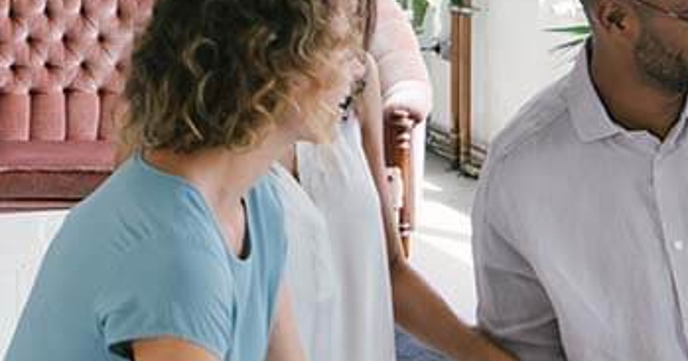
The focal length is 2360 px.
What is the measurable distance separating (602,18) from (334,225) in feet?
1.75

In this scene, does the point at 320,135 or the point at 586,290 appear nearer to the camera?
the point at 320,135

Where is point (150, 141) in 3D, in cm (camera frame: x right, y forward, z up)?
(-20, 241, 4)

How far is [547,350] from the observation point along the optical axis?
3360 mm

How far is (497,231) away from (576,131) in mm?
191

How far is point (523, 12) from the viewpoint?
8.99 m

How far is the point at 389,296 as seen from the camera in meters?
3.54

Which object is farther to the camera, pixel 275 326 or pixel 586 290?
pixel 586 290

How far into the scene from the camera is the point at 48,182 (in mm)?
7722

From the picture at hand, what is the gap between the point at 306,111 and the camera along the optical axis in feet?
7.77

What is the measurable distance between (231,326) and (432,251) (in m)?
6.00

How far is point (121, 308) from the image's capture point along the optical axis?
2.35m

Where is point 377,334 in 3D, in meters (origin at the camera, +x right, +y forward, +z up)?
(0.05, 3.53, -0.23)

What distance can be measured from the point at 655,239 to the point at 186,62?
1100 millimetres

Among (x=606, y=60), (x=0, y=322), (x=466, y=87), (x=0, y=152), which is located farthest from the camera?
(x=466, y=87)

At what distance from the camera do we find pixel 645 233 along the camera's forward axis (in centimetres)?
325

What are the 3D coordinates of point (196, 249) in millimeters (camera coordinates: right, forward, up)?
(-148, 2375, -69)

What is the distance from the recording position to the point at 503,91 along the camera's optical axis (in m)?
9.18

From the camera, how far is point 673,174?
3237 mm

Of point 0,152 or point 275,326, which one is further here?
point 0,152

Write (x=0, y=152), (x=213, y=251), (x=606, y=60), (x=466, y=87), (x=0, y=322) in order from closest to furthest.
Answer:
(x=213, y=251), (x=606, y=60), (x=0, y=322), (x=0, y=152), (x=466, y=87)

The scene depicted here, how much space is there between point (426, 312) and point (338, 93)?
1145mm

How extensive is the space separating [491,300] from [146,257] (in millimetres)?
1078
